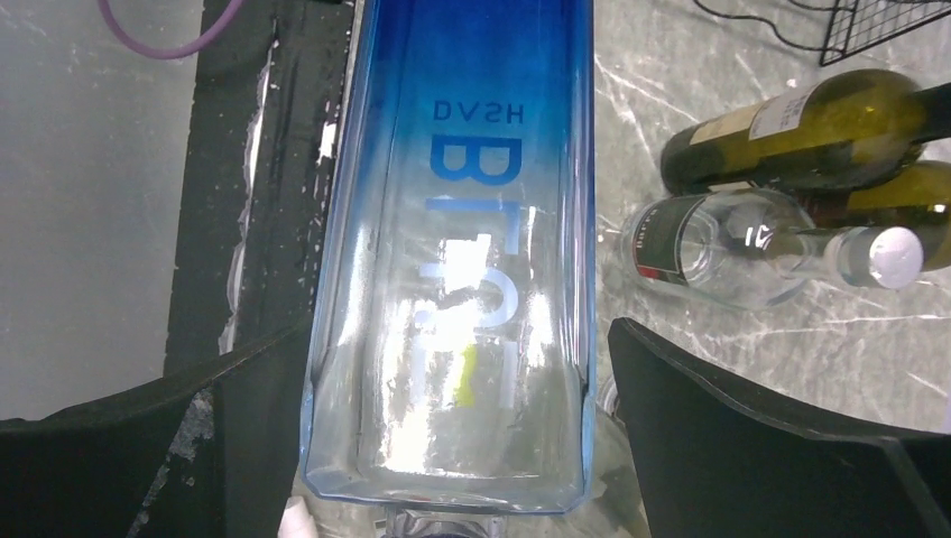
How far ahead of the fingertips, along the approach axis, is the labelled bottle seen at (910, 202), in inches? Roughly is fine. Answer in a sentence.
The gripper's remaining advance to be level with the labelled bottle seen at (910, 202) is 6 inches.

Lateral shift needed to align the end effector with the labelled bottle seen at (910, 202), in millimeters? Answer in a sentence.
In the left-right direction, the labelled bottle seen at (910, 202) is displaced from the claw by 273 millimeters right.

